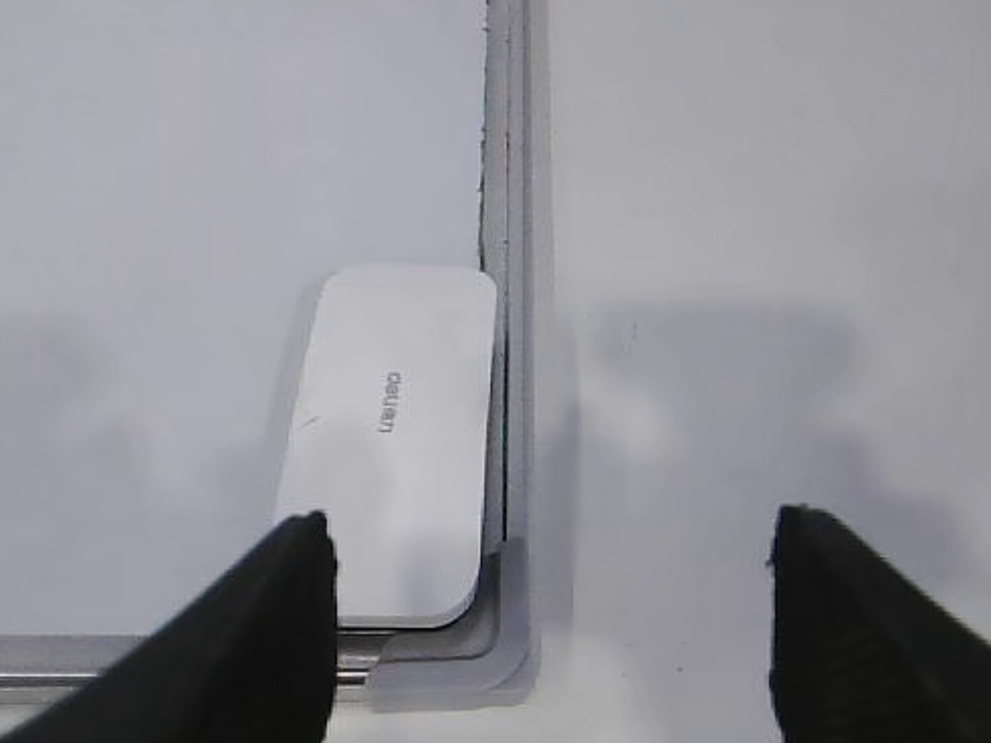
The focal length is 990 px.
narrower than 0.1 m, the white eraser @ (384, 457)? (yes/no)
yes
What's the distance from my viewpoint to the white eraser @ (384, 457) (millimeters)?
300 mm
